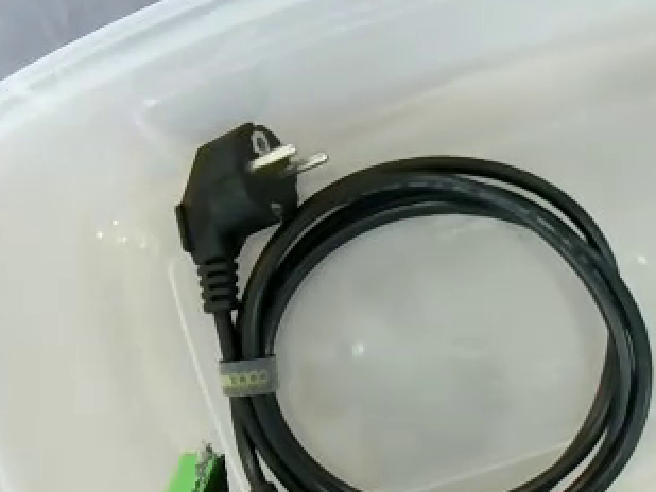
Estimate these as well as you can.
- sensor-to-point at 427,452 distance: 29 cm
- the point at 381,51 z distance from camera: 25 cm
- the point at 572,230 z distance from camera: 26 cm
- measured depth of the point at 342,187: 27 cm
